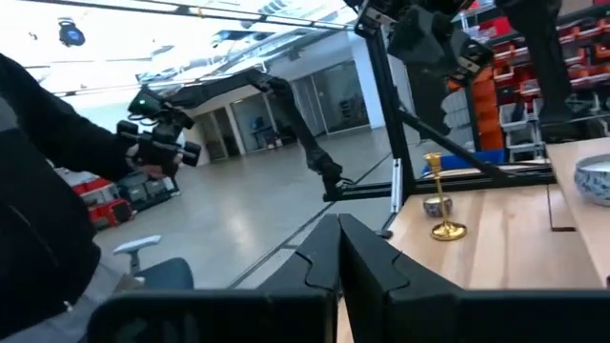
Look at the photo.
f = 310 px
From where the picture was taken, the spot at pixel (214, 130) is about 6206 mm away.
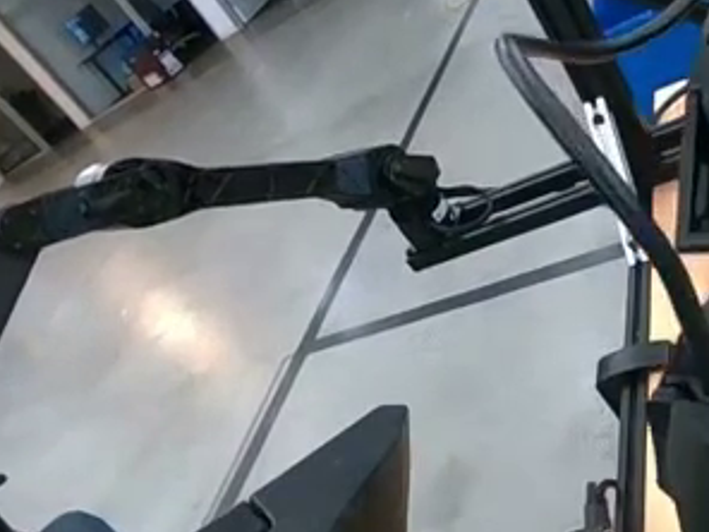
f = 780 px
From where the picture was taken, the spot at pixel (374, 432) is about 92 mm away.
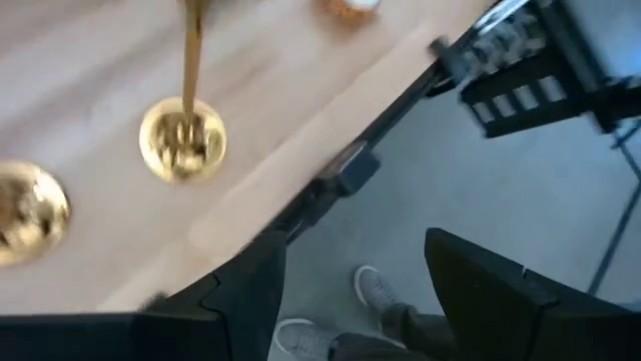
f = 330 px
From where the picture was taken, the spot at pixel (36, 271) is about 216 mm away.
